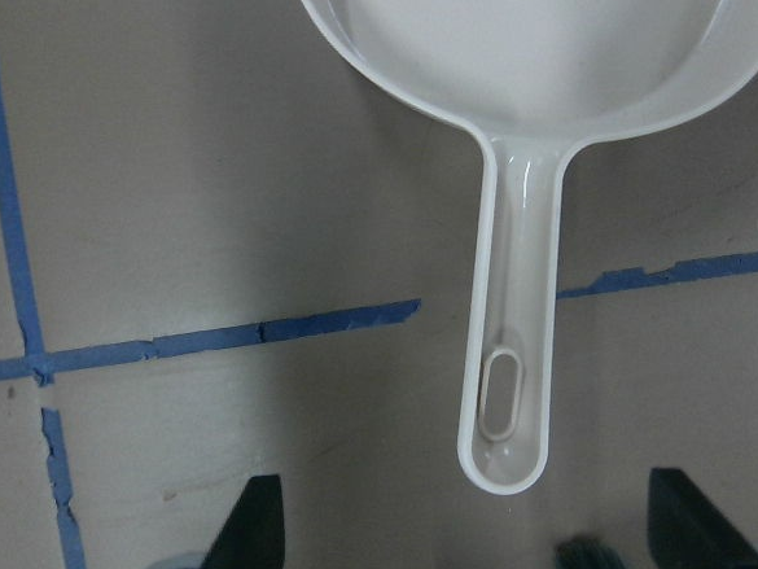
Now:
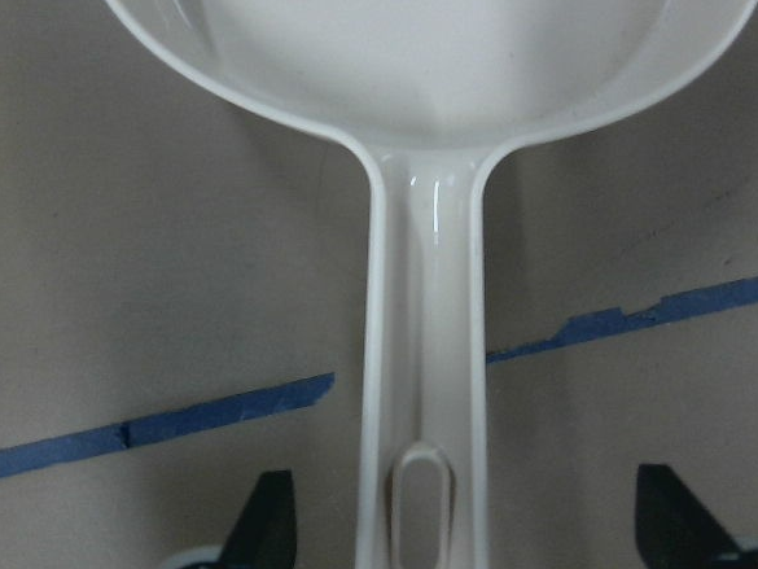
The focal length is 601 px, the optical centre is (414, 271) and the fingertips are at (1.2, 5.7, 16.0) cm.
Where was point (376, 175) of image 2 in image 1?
[491, 155]
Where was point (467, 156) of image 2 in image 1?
[552, 145]
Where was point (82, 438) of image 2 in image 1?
[228, 332]
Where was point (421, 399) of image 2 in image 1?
[504, 317]
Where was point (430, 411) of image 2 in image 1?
[511, 325]
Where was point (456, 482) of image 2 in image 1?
[527, 375]
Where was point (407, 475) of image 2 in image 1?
[494, 365]
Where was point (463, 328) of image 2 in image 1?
[542, 269]
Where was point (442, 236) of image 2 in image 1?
[529, 202]
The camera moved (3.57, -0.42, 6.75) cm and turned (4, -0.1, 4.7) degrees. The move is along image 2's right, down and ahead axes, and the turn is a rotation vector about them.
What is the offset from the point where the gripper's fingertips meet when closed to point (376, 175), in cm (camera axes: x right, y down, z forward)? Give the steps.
Same point in image 1: (491, 155)
Lens distortion: small
Without the rotation = (491, 155) rotated by (-4, 0.1, -4.7) degrees = (483, 192)
Disparity in x = 483 - 376 = 107 px
Pixels from centre = 483 - 414 = 69 px
Depth = (focal length · move right - pixels from centre · move ahead) / disparity = (601 · 3.57 - 69 · 6.75) / 107 = (2145.57 - 465.75) / 107 = 1679.82 / 107 = 15.7 cm
Right of the camera = (x - centre x) · depth / focal length = (376 - 414) · 15.7 / 601 = -1.0 cm
Down from the camera = (y - centre y) · depth / focal length = (175 - 271) · 15.7 / 601 = -2.5 cm
From the fingertips = (right, down, depth) - fingertips = (-1.0, -2.5, 15.7) - (1.2, 5.7, 16.0) = (-2.2, -8.2, -0.3) cm
Between the fingers? no
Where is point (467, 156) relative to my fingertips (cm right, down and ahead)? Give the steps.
Same point in image 1: (552, 145)
Lens distortion: small
Without the rotation = (552, 145) rotated by (-4, 0.1, -4.7) degrees = (542, 177)
Disparity in x = 542 - 467 = 75 px
Pixels from centre = 542 - 414 = 128 px
Depth = (focal length · move right - pixels from centre · move ahead) / disparity = (601 · 3.57 - 128 · 6.75) / 75 = (2145.57 - 864) / 75 = 1281.57 / 75 = 17.1 cm
Right of the camera = (x - centre x) · depth / focal length = (467 - 414) · 17.1 / 601 = 1.5 cm
Down from the camera = (y - centre y) · depth / focal length = (156 - 271) · 17.1 / 601 = -3.3 cm
From the fingertips = (right, down, depth) - fingertips = (1.5, -3.3, 17.1) - (1.2, 5.7, 16.0) = (0.3, -9.0, 1.1) cm
Between the fingers? no
